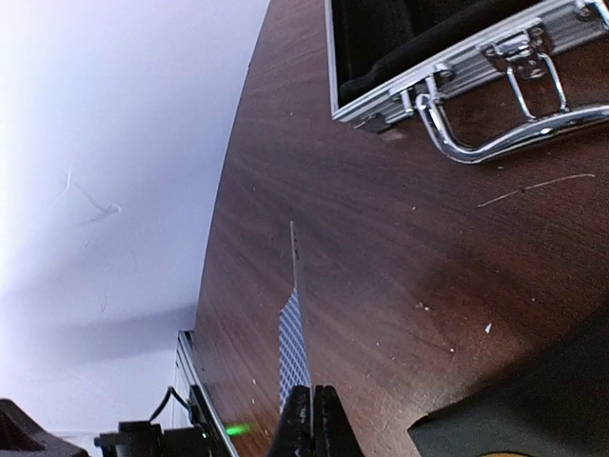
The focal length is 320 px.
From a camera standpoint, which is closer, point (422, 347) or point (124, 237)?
point (422, 347)

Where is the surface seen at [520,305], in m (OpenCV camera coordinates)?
(0.086, 0.032, 0.110)

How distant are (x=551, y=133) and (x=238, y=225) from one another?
303mm

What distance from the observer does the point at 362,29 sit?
179 millimetres

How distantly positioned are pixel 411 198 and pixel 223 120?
0.358 m

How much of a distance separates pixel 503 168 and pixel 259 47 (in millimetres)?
347

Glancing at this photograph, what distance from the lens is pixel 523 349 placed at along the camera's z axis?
0.105m

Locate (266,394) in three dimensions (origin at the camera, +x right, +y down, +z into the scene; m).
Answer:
(-0.038, 0.152, 0.264)

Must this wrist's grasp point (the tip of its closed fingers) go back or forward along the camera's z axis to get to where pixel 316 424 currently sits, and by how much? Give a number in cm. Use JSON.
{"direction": "back", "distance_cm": 2.2}

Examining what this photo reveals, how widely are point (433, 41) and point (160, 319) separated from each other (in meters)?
0.550

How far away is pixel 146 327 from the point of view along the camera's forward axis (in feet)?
1.614

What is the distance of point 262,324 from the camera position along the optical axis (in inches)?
11.10

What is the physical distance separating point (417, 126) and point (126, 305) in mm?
502

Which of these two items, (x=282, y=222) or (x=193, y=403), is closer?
(x=282, y=222)

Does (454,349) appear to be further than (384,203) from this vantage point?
No

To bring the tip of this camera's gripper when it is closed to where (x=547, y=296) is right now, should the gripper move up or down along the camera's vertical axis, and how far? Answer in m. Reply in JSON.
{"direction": "up", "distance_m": 0.027}

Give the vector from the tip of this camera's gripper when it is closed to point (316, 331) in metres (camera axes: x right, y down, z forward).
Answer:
(0.003, 0.019, 0.125)

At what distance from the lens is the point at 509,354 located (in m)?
0.110

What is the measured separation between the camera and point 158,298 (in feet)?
1.605

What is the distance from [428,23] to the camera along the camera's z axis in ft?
0.472

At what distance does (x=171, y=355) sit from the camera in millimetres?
536

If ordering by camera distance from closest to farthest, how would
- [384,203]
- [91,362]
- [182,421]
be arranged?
1. [384,203]
2. [91,362]
3. [182,421]

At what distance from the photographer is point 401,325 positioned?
0.525 feet

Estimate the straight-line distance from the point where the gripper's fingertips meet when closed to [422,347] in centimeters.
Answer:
7.8

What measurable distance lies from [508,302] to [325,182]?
146 mm

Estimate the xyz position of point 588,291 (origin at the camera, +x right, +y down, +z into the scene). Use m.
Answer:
(0.103, 0.024, 0.087)

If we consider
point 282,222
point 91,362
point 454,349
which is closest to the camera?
point 454,349
